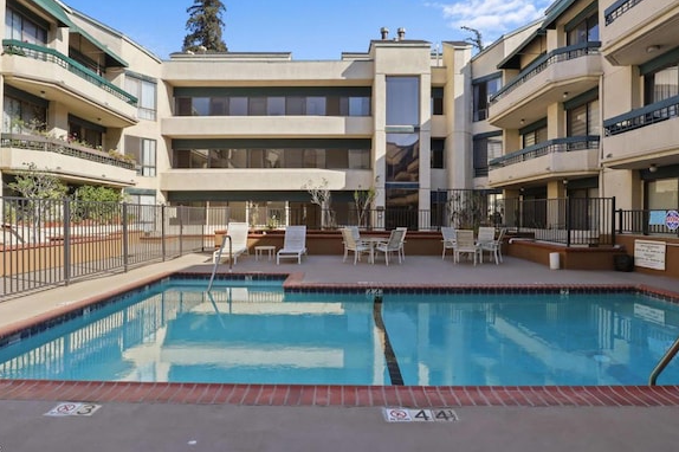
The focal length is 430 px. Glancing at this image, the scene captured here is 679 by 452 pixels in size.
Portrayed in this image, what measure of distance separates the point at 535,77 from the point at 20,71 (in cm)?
1983

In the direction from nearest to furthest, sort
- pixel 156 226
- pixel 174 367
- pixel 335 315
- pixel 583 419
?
pixel 583 419
pixel 174 367
pixel 335 315
pixel 156 226

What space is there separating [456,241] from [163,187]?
751 inches

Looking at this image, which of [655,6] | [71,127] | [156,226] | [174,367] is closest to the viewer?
[174,367]

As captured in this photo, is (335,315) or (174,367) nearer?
(174,367)

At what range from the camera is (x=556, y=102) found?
59.2 ft

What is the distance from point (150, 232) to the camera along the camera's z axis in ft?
45.9

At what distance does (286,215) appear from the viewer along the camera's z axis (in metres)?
23.4

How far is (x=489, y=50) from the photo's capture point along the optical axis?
24785mm

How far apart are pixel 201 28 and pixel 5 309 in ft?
145

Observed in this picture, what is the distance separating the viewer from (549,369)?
5484 mm

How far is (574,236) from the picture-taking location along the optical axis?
14.0 metres

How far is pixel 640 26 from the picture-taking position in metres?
11.8

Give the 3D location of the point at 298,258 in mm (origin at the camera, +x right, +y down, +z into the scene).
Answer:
(-1300, 1025, 13546)

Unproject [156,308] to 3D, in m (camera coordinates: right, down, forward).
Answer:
(-3.65, 1.64, 8.48)

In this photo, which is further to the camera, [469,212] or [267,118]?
[267,118]

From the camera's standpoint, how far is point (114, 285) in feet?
29.5

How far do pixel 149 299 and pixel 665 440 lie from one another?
8.77 meters

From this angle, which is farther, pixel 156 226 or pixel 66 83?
pixel 66 83

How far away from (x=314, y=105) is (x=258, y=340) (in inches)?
888

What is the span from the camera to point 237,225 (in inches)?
582

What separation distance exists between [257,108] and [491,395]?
2590 cm

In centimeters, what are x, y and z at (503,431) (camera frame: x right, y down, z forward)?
(113, 142, 302)
